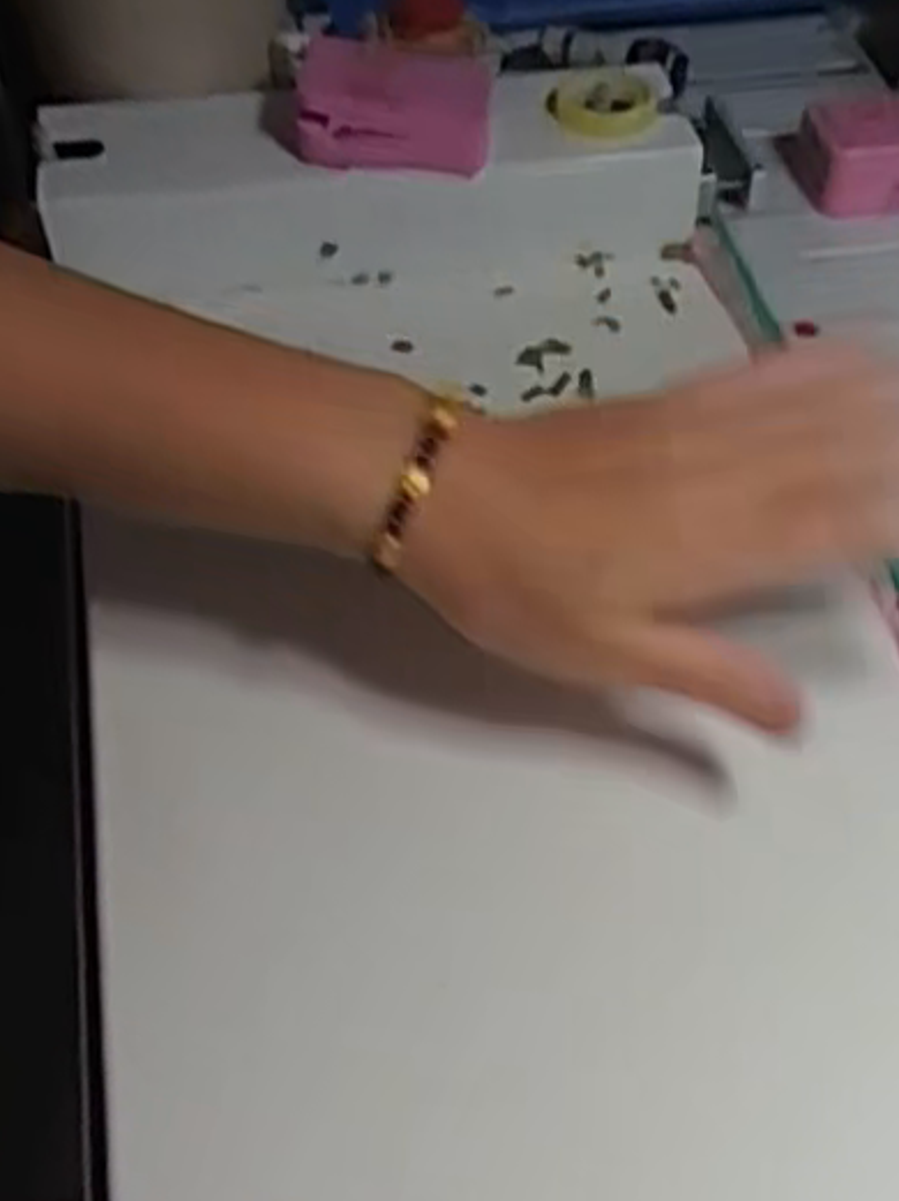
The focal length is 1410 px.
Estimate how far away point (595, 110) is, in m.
0.568
